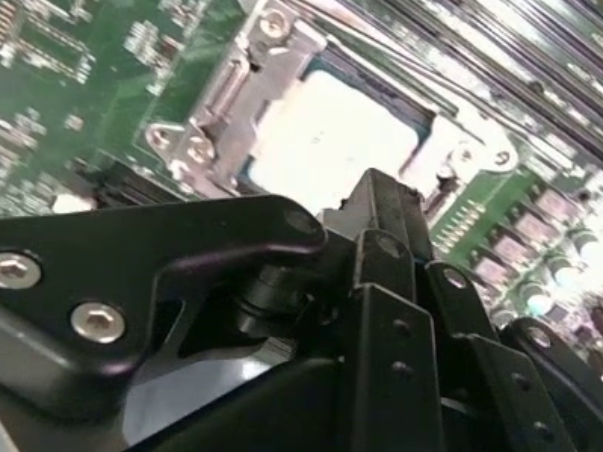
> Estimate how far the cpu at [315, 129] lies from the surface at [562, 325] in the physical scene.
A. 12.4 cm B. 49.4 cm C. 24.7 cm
A.
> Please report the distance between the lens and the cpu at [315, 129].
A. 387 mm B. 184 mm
B.
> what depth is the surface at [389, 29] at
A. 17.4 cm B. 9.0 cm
A.
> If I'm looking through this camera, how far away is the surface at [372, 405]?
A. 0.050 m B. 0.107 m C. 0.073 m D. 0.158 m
C.
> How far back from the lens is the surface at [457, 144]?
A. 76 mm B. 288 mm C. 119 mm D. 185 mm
D.
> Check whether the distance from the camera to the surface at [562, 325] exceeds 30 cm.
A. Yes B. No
B.
